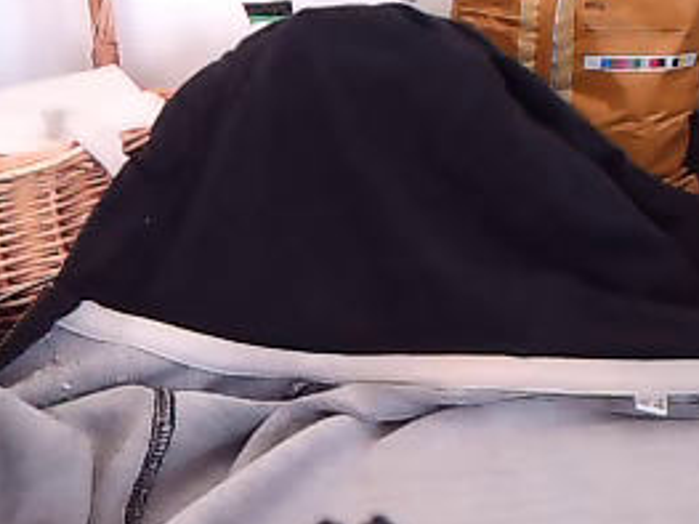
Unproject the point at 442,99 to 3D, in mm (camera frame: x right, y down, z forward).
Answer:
(45, -79, 589)

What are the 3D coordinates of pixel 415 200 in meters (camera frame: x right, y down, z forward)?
(0.032, -0.030, 0.585)

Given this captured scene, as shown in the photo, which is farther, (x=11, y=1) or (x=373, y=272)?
(x=11, y=1)

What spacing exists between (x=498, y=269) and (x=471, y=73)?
0.327 feet

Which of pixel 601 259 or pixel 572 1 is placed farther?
pixel 572 1

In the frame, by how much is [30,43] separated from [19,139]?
13.9cm

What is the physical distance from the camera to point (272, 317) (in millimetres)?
566

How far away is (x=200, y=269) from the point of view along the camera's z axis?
22.51 inches

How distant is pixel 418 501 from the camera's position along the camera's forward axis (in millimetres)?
481

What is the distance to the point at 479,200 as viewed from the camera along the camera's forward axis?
23.15 inches

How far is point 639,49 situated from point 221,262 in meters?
0.305

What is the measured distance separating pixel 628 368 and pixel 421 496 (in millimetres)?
115

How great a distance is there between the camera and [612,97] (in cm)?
73.4

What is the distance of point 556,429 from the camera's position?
52.4 centimetres

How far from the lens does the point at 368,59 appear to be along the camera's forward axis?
59.0cm

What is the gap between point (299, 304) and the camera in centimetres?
56.9

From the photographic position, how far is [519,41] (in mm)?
720

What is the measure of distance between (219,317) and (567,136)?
0.204 m

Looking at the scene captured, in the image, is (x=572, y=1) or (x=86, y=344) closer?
(x=86, y=344)

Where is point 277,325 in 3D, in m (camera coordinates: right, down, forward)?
(-0.034, 0.030, 0.565)

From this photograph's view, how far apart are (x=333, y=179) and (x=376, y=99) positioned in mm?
45
